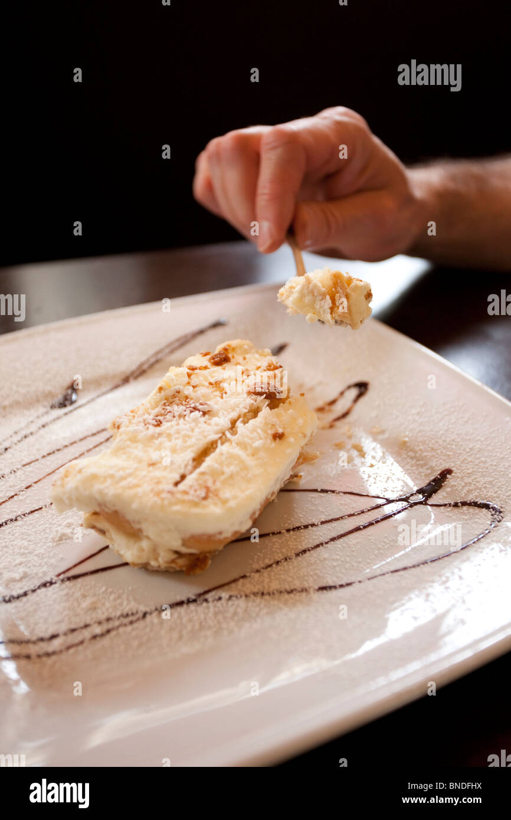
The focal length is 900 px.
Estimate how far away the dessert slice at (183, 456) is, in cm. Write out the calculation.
Endpoints: (105, 540), (286, 372)
Physical span ≈ 9.4 cm
Apparent span = √((286 − 105)² + (540 − 372)²) = 247 px
Distance from the camera = focal length × physical span ÷ apparent span = 900 × 9.4 ÷ 247 = 34.3 cm
